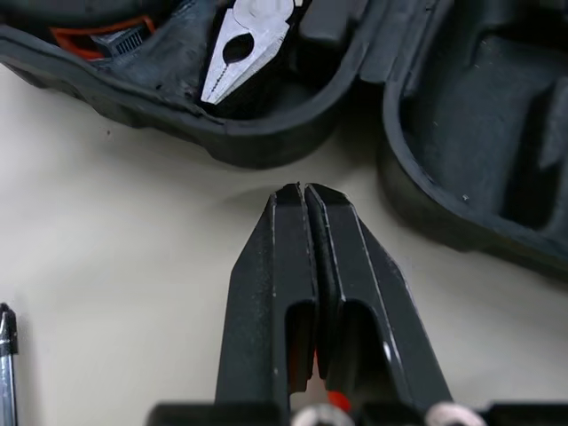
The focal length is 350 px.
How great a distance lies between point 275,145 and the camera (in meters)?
0.09

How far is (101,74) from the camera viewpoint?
0.306 ft

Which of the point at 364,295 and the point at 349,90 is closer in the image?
the point at 364,295

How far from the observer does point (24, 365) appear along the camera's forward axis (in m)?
0.10

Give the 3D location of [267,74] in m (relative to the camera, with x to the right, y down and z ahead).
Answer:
(-0.005, -0.041, 0.103)

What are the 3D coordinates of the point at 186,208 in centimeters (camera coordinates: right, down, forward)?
(-3.0, -0.1, 10.7)

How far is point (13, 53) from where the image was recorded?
0.10 meters

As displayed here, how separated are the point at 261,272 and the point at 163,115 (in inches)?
2.08

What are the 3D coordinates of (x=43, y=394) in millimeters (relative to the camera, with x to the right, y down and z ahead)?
(-66, 50, 96)

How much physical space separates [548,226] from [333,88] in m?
0.06

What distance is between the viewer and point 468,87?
10.5 centimetres

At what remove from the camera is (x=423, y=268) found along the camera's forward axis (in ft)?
0.32

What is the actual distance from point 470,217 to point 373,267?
0.092 ft

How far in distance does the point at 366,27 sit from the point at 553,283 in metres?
0.09

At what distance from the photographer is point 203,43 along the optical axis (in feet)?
0.33

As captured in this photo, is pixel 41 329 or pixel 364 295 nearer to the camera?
pixel 364 295

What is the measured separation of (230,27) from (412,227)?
0.257 feet

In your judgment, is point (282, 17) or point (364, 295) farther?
point (282, 17)

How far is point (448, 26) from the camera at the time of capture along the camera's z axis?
9.9cm

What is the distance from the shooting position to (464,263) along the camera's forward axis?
0.315 ft

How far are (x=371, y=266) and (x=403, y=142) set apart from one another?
0.04 meters
